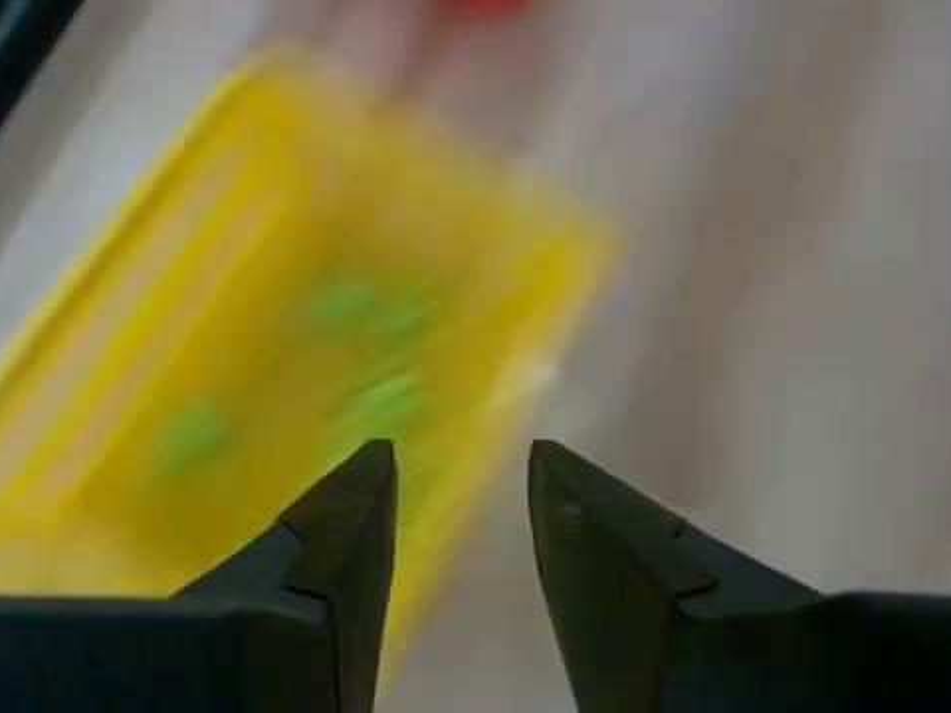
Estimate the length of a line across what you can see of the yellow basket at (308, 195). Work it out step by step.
Physical size ≈ 12.7 cm
Edges: (61, 285), (468, 511)
Size in the image = sqrt((468 - 61)^2 + (511 - 285)^2) = 466 px
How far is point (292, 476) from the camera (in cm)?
19.7
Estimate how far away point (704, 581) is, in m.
0.06
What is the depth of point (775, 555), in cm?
19.8
